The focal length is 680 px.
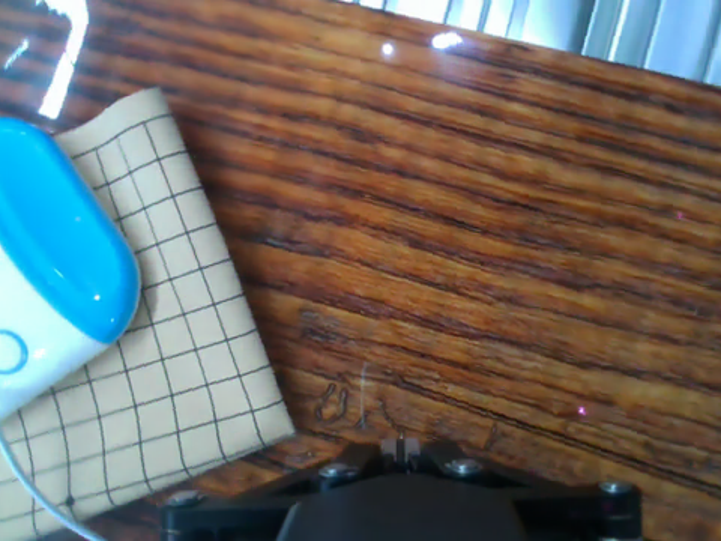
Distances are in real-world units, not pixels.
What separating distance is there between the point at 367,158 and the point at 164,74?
0.147 m

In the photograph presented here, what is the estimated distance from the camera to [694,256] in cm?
39.9

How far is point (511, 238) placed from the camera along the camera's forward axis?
0.419m

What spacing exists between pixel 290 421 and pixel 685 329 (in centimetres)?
24.3

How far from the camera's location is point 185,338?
16.07 inches

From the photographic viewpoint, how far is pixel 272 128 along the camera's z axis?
0.446 metres

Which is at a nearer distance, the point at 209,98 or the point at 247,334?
the point at 247,334

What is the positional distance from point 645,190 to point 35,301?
0.357 meters

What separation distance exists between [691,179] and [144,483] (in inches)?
14.64

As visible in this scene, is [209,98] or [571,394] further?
[209,98]

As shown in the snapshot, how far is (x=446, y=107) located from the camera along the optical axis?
428 millimetres

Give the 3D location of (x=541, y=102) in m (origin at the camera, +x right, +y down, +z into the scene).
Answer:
(0.113, -0.105, 0.418)

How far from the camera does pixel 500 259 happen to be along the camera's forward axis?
42.0cm

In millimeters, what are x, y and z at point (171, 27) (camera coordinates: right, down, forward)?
(-124, -160, 459)

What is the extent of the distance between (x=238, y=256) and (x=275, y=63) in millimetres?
127

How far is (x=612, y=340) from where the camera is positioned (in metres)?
0.406

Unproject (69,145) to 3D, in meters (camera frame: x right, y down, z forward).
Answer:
(-0.176, -0.076, 0.428)

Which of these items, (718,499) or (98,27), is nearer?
(718,499)

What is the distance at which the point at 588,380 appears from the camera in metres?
0.408

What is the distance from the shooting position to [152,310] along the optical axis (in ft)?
1.349

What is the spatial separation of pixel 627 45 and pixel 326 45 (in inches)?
7.47

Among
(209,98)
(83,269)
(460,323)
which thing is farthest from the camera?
(209,98)

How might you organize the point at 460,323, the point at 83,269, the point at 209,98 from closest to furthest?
the point at 83,269 → the point at 460,323 → the point at 209,98
